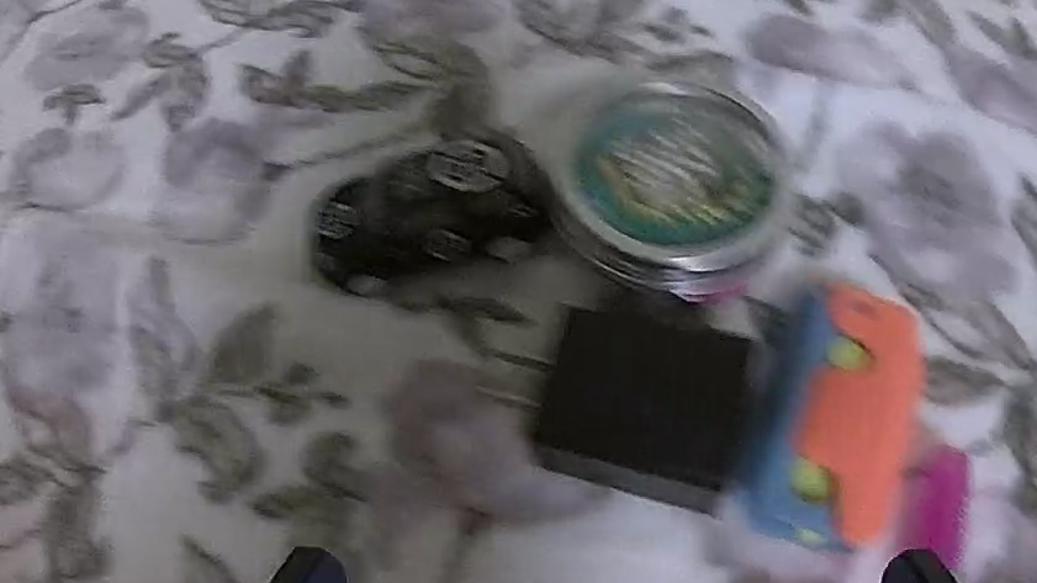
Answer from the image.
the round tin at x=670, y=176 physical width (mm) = 64
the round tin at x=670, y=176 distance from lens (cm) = 20.6
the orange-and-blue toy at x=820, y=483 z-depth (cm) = 18.2
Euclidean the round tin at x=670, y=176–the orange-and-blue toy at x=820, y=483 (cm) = 9.2
